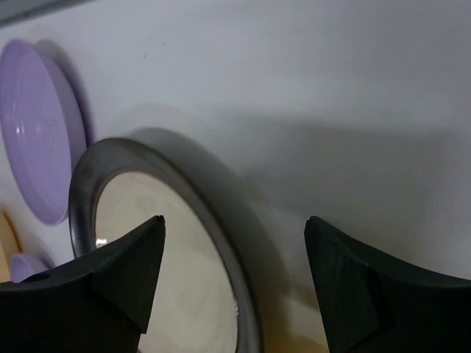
- lateral gap to the lavender plate seen at <43, 132> (cm; count right as positive): -22.7
